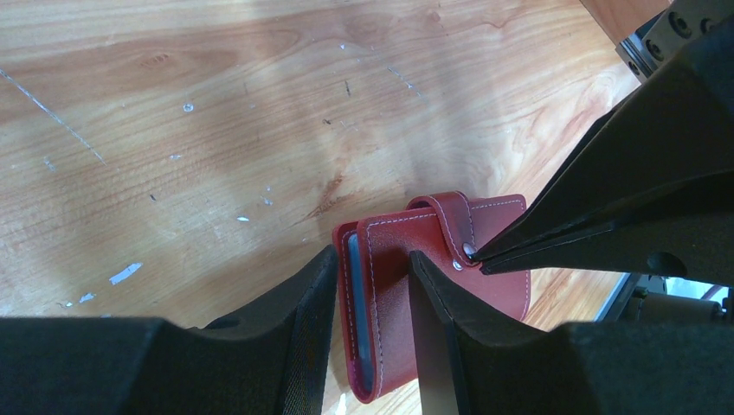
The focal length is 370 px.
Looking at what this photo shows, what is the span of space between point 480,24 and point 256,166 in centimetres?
16.2

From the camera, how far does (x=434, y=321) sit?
0.083 m

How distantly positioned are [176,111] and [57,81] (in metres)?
0.029

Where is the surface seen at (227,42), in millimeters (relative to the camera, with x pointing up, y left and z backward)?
(58, 50, -127)

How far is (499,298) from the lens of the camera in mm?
184

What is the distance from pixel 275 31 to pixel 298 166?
0.050 meters

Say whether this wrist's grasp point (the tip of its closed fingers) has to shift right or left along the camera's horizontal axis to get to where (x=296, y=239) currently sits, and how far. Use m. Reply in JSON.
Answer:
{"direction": "left", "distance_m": 0.029}

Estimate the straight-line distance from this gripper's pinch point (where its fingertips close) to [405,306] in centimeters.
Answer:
2.4

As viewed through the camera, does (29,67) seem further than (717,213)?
Yes

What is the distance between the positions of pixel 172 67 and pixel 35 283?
72mm

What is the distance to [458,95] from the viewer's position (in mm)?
204

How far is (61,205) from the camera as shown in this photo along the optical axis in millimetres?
100

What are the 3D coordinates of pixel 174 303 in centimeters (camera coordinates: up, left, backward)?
(-2.9, 6.3, -11.7)

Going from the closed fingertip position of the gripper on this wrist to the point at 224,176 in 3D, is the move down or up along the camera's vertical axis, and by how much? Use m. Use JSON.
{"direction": "up", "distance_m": 0.030}

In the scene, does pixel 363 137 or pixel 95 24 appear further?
pixel 363 137

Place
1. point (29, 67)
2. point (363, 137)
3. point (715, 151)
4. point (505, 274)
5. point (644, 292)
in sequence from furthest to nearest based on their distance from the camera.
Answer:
point (644, 292) > point (505, 274) > point (363, 137) > point (29, 67) > point (715, 151)

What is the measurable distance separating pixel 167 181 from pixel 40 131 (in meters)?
0.032

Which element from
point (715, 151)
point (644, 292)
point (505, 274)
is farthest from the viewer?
point (644, 292)

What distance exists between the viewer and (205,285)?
0.123 metres

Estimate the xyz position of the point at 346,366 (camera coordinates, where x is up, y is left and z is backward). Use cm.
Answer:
(-6.2, 1.1, -15.0)

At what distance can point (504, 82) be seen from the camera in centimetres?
23.1

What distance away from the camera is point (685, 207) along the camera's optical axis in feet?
0.251

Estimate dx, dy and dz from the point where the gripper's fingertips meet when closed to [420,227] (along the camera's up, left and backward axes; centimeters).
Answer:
(1.2, -2.0, -0.5)

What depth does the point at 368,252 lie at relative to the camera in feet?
0.461

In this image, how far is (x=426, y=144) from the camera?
7.41 inches

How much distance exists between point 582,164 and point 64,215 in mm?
140

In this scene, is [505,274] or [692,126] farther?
[505,274]
